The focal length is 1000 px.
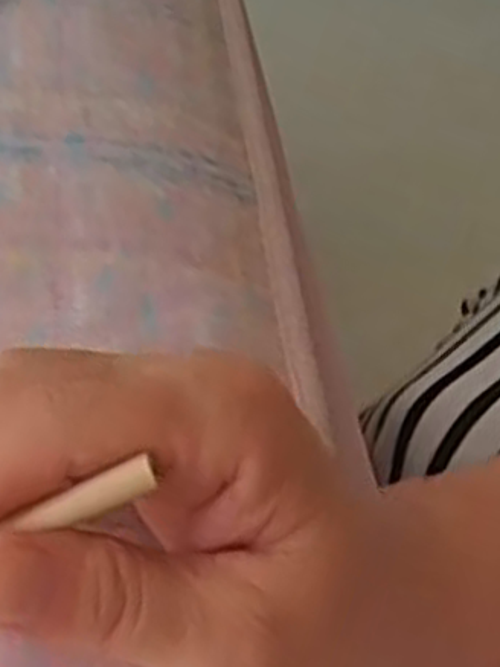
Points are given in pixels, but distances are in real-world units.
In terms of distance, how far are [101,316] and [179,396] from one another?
0.115m

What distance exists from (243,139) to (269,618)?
0.227 meters

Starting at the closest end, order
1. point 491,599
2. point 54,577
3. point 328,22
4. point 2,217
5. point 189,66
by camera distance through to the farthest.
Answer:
point 54,577, point 491,599, point 2,217, point 189,66, point 328,22

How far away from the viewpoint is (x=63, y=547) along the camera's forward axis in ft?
0.634

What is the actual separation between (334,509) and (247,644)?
0.109 ft

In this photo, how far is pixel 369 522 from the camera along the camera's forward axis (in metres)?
0.230

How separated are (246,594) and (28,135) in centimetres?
19.9

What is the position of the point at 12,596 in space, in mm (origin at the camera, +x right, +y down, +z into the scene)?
(-43, 47, 185)

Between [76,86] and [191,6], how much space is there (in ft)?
0.302

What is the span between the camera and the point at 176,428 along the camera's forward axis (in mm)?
199

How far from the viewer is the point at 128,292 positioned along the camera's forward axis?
317mm

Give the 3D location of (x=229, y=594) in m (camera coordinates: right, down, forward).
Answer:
(-0.004, 0.049, 0.201)

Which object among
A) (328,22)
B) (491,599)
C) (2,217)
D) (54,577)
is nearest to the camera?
(54,577)

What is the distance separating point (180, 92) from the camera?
38.3 centimetres

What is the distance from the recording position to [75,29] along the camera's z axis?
38.5cm

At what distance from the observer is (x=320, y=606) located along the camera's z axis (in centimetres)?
20.9

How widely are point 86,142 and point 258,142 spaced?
7.8 cm

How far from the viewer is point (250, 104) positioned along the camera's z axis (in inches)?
16.06

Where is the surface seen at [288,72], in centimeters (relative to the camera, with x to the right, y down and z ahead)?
(5.3, -34.7, 131.5)

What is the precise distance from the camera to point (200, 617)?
0.648 ft

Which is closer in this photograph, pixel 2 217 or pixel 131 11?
pixel 2 217

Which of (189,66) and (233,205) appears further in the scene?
(189,66)
